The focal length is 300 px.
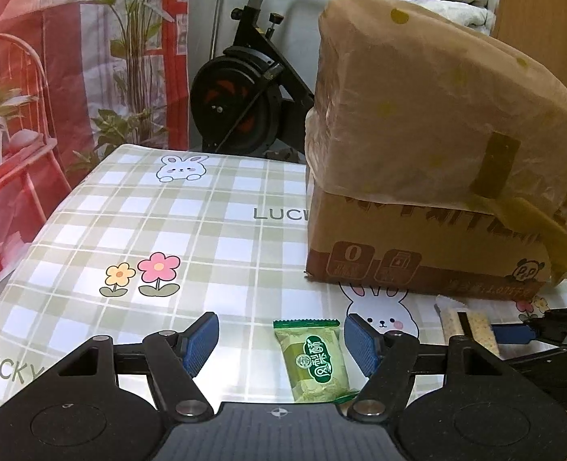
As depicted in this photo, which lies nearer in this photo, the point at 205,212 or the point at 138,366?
the point at 138,366

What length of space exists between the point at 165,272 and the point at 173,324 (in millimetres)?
59

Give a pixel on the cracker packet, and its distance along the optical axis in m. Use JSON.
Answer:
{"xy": [468, 326], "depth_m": 0.223}

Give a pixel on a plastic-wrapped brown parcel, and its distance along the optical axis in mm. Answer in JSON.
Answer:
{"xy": [428, 107], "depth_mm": 161}

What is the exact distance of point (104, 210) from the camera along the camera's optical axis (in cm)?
32.5

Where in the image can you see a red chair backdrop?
(12, 136)

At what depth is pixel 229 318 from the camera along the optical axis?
23.8 cm

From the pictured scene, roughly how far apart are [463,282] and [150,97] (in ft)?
3.125

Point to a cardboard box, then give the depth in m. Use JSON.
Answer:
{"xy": [420, 253], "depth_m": 0.240}

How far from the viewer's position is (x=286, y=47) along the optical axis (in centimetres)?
122.3

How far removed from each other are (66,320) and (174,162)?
0.933 feet

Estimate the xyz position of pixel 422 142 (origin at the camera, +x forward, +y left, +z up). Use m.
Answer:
(0.176, -0.090, 0.058)

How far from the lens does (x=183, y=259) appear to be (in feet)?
0.922

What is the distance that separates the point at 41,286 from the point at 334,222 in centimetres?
29.1

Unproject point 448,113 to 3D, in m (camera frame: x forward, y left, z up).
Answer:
(0.160, -0.104, 0.076)

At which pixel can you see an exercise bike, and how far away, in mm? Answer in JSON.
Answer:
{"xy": [246, 95], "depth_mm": 1115}

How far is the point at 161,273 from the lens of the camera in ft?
0.864

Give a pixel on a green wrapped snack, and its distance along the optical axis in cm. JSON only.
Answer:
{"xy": [314, 360], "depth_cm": 19.8}

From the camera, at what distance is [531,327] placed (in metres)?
0.181

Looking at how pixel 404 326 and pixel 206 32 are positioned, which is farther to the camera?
pixel 206 32

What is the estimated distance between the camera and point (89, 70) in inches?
23.46

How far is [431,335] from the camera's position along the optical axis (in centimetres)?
23.8

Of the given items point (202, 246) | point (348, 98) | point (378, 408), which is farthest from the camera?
point (202, 246)
